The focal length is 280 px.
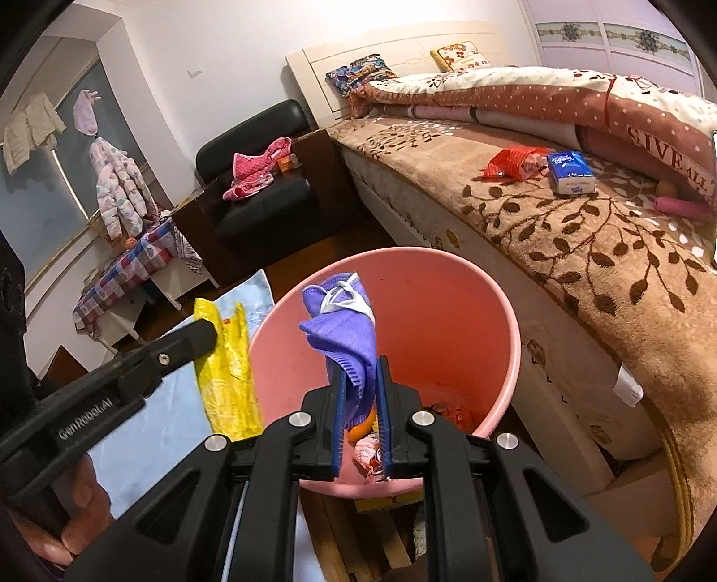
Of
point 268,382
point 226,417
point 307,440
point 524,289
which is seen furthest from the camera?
point 524,289

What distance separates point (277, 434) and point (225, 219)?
1464 millimetres

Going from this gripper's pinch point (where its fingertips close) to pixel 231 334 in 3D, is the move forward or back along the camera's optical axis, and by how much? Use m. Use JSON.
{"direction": "forward", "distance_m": 0.026}

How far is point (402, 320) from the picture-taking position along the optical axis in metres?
0.30

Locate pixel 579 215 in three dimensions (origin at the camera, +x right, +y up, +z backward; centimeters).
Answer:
(24.8, 9.0, -22.9)

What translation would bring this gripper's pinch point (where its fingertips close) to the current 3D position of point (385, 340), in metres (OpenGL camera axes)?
(0.029, -0.017, -0.193)

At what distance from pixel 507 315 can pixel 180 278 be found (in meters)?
1.75

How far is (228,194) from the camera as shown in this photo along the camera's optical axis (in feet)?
4.49

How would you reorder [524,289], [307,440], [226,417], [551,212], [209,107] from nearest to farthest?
[307,440]
[226,417]
[551,212]
[524,289]
[209,107]

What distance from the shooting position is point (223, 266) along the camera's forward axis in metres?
1.41

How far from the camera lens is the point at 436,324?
0.28 m

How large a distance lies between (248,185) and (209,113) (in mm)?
803

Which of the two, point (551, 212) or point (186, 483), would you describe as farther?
point (551, 212)

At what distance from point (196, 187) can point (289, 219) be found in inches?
38.05

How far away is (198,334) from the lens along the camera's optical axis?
129 mm

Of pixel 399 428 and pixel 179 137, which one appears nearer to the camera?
pixel 399 428

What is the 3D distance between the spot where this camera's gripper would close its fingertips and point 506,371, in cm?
9.6

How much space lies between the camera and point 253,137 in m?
1.45

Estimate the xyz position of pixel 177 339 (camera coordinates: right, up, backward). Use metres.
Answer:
(-0.091, -0.022, -0.116)

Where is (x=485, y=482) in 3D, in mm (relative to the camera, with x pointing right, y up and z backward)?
(37, -56, -61)

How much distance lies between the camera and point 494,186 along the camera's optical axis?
1.102ft

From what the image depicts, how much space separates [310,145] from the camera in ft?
3.75

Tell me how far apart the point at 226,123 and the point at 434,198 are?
1.82 meters

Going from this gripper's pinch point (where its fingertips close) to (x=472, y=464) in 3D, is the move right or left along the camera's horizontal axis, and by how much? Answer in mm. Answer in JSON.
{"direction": "right", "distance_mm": 31}

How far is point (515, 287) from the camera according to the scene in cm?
32.4

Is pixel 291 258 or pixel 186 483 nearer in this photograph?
pixel 186 483

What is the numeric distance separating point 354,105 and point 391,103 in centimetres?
44.2
